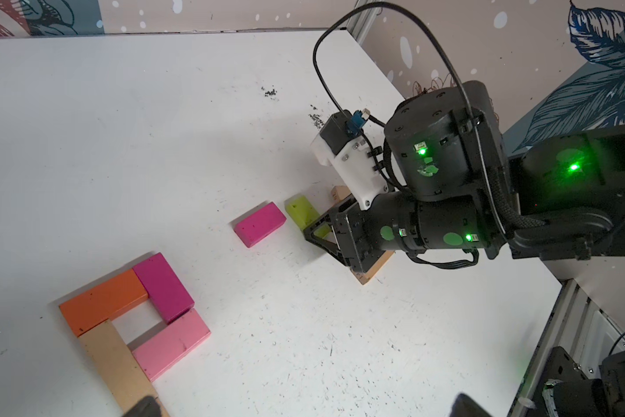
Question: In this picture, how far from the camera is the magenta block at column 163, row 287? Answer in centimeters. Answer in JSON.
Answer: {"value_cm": 28.0}

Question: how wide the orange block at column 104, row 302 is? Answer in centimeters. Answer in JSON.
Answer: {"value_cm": 3.3}

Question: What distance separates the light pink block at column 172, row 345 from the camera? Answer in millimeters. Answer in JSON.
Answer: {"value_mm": 261}

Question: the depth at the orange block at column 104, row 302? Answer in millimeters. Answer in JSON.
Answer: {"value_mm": 256}

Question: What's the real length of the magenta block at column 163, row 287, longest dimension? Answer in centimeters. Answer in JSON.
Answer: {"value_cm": 6.1}

